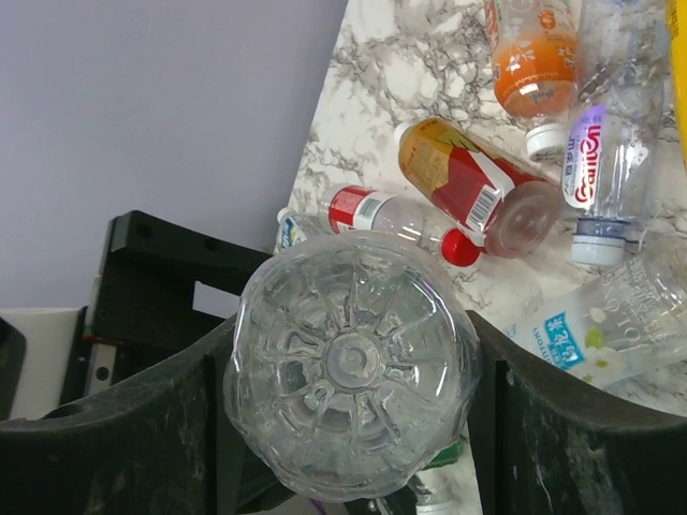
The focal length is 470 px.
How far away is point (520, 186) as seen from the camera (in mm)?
316

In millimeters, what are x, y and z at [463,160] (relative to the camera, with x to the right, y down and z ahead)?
(93, -75, 356)

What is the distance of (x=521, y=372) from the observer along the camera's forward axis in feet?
0.291

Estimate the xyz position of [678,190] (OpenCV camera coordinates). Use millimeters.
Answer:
(213, -43, 278)

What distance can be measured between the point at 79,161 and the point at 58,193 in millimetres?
55

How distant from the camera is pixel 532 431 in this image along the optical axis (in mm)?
73

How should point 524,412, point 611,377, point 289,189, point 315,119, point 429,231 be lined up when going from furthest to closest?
point 289,189 > point 315,119 > point 429,231 > point 611,377 > point 524,412

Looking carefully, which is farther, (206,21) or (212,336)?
(206,21)

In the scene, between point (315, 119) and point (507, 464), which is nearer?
point (507, 464)

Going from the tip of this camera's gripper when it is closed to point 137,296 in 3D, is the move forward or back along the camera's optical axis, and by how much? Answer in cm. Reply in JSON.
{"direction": "forward", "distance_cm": 8.2}

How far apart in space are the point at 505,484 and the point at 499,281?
322 mm

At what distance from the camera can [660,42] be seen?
27.8cm

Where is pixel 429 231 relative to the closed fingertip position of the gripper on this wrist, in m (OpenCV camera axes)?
(0.079, -0.045, 0.296)

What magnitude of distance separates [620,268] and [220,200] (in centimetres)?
63.3

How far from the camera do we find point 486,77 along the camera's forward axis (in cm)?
42.5

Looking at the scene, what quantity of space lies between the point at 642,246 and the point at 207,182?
2.033 ft

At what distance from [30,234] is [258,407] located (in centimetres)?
69.9

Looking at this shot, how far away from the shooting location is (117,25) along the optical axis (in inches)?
23.76

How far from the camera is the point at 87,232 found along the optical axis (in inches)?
27.78

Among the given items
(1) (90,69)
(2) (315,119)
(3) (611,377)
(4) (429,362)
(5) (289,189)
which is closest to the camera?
(4) (429,362)

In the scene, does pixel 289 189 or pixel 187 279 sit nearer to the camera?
pixel 187 279

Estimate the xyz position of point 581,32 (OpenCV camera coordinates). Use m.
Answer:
(0.164, -0.155, 0.307)

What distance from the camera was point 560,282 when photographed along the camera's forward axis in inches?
13.57

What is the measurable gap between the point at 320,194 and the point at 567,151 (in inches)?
17.07

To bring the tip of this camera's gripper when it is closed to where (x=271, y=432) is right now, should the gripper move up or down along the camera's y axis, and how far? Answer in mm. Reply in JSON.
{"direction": "down", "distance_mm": 23}

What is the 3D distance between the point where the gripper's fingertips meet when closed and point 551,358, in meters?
0.185

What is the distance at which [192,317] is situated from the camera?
0.252 m
